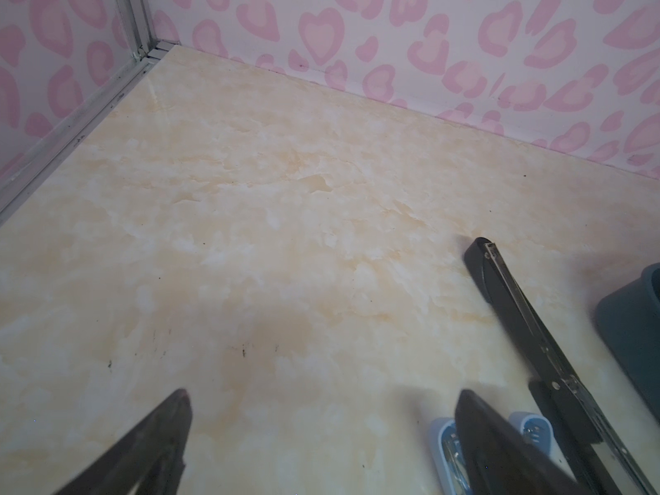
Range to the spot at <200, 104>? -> Maybe 376 millimetres.
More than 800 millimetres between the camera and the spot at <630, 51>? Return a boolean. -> False
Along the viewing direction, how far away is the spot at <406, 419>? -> 225 millimetres, roughly.
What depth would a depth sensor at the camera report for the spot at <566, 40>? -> Around 427 millimetres.
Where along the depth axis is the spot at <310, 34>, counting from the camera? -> Maybe 446 millimetres.
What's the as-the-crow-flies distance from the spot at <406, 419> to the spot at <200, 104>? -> roughly 424 millimetres
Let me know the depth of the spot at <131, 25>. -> It's about 428 millimetres away.
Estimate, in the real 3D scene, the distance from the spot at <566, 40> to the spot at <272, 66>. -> Straight line: 460 millimetres.
